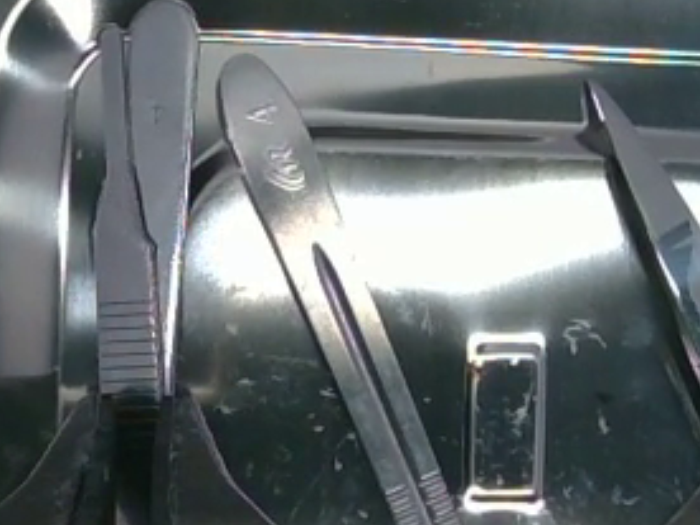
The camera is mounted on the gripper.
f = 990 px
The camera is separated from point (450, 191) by 155 mm.
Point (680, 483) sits 162 mm from the camera.
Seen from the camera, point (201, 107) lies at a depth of 146 mm.
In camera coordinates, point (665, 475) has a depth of 162 mm.
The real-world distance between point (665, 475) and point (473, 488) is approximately 31 mm.
